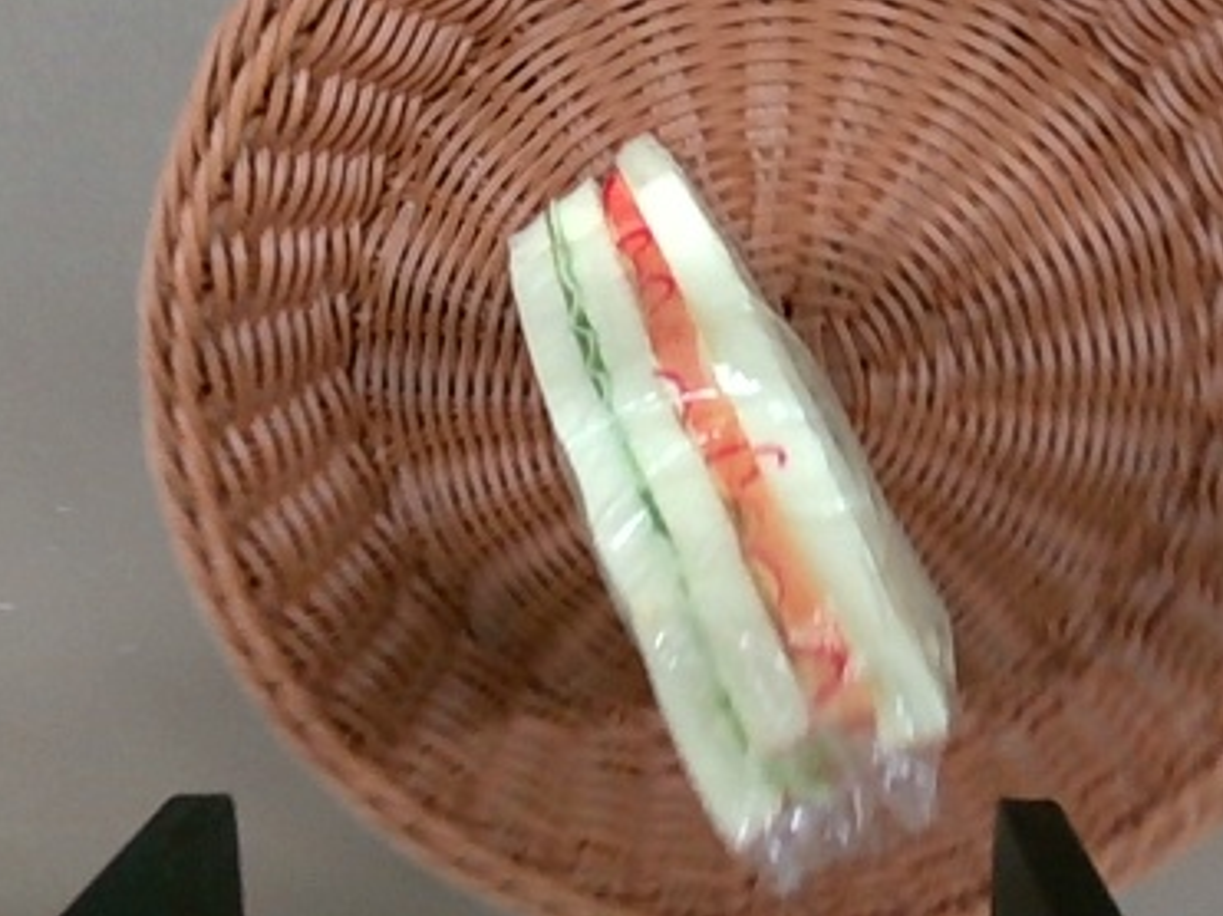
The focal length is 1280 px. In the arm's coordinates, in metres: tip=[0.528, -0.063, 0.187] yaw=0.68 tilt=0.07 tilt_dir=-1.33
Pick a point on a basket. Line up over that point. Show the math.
Basket: pixel (1036, 110)
Going straight down, the gripper lands at: (668, 578)
Offset right in the image ≈ 0.085 m
Offset up in the image ≈ 0.087 m
Image right, in the arm's axes = (cos(yaw), sin(yaw)) = (cos(0.68), sin(0.68)) = (0.778, 0.629)
Image up, in the arm's axes = (-sin(yaw), cos(yaw)) = (-0.629, 0.778)
Move = offset right × image right + offset up × image up = 0.085 × (0.778, 0.629) + 0.087 × (-0.629, 0.778) = (0.011, 0.121) m
New position = tip + move = (0.528, -0.063) + (0.011, 0.121) = (0.539, 0.058) m
Length of the move = √(0.011² + 0.121²) = 0.121 m
Lined up before moving (within 0.02 m)? 0.121 ≥ 0.02, so no
